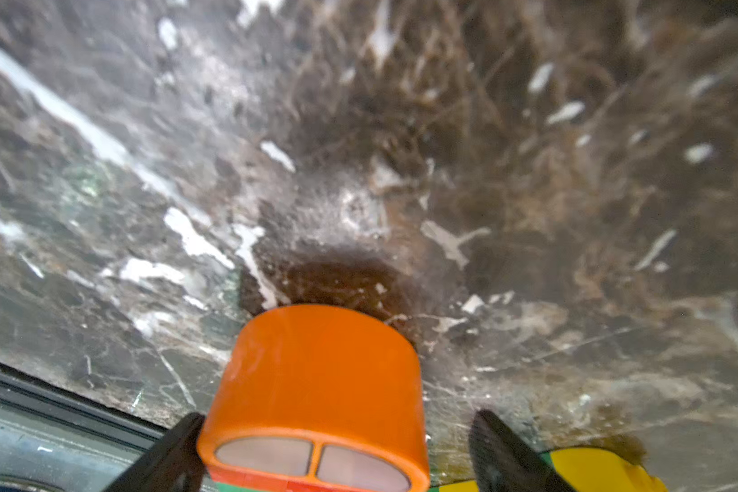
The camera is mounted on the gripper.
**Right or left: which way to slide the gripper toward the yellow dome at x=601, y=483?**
right

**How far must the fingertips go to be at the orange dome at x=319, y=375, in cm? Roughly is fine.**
3

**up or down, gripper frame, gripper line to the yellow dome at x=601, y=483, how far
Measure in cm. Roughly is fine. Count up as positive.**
-4

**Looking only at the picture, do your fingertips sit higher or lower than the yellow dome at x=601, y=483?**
higher

